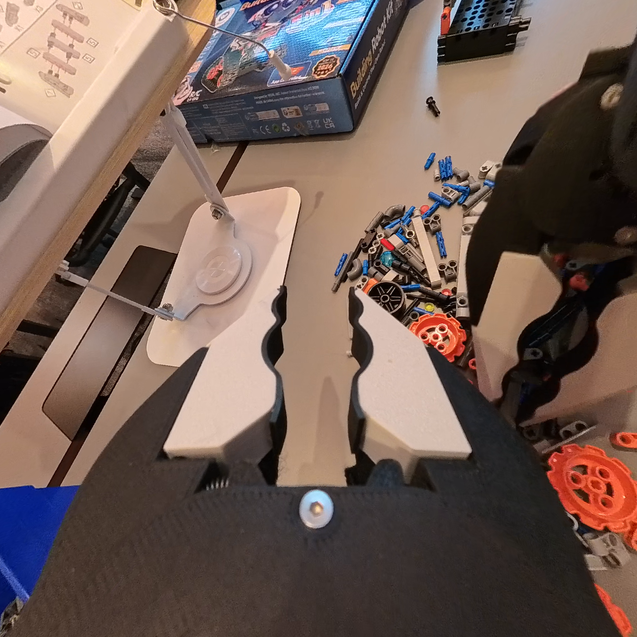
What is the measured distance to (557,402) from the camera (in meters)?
0.13

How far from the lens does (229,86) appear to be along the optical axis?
34.7 centimetres

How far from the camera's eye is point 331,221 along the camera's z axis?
0.29 m

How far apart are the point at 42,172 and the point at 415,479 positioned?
208 millimetres

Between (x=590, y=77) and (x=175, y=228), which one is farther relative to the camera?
(x=175, y=228)

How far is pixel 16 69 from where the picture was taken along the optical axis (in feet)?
0.47

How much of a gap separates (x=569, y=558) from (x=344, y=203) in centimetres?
29.7

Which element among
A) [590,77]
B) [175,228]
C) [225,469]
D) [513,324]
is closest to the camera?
[225,469]

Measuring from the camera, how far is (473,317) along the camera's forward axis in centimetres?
13.8

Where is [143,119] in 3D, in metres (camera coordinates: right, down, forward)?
(-0.113, -0.128, 0.176)

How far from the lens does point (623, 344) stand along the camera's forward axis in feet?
0.36

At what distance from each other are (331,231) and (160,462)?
263 mm

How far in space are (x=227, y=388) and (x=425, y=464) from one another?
0.05m

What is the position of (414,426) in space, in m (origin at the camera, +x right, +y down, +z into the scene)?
(0.024, 0.027, 0.067)

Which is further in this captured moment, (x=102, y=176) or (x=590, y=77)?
(x=102, y=176)

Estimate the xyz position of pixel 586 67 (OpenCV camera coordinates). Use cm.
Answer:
(8.3, -7.8, 8.5)

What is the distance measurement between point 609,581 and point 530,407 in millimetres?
97

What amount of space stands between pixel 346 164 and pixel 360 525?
34.0 centimetres

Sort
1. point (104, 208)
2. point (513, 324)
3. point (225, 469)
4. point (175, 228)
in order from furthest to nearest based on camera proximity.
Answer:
1. point (104, 208)
2. point (175, 228)
3. point (513, 324)
4. point (225, 469)

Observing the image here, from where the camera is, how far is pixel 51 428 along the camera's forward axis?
339mm

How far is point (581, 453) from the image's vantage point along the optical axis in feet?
0.50

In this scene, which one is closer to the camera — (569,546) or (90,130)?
(569,546)

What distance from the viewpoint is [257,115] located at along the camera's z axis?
1.149ft
